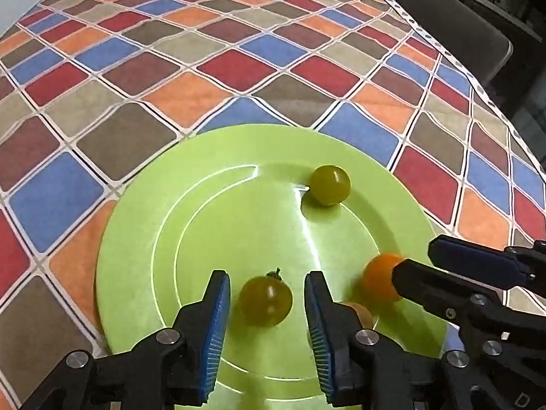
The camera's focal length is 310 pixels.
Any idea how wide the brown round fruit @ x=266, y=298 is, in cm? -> Just about 2.6 cm.
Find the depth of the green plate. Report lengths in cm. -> That's 20.4 cm.
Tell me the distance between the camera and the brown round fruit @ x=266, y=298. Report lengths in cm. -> It's 14.7 cm away.
